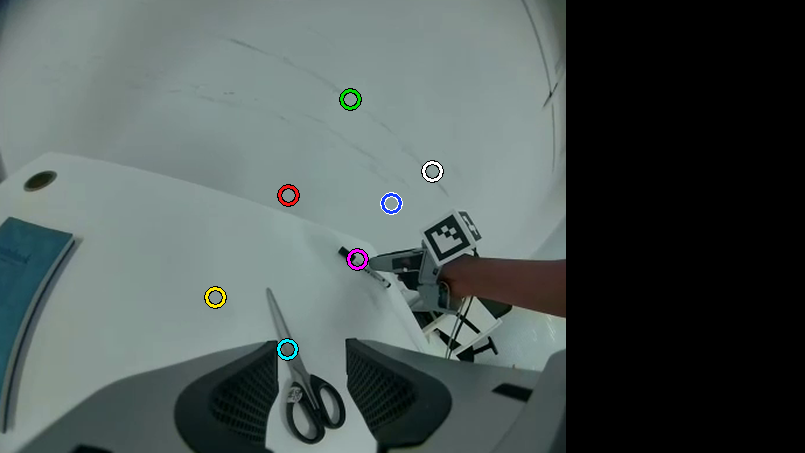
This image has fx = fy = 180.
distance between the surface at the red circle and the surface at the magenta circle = 325 mm
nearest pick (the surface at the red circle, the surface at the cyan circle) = The surface at the cyan circle
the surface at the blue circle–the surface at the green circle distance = 431 mm
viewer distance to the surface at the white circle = 562 mm
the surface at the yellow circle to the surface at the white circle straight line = 834 mm
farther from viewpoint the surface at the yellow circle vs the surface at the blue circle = The surface at the blue circle
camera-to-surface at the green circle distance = 436 mm
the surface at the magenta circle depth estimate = 377 mm
